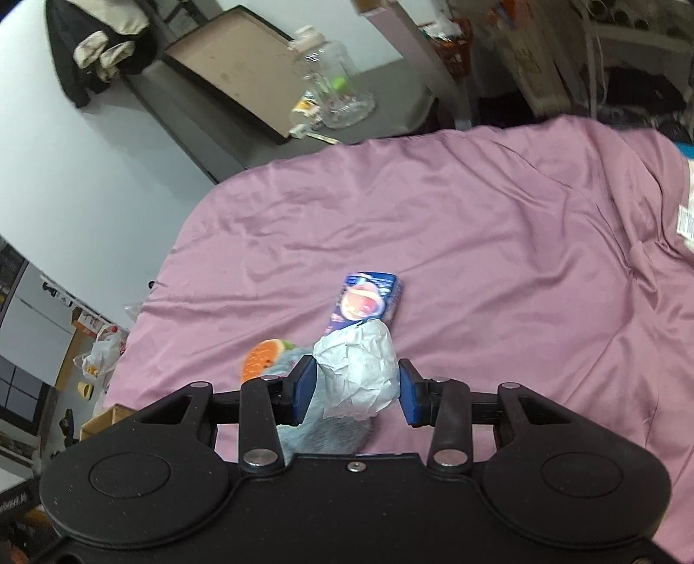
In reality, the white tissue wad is 1.2 inches wide.
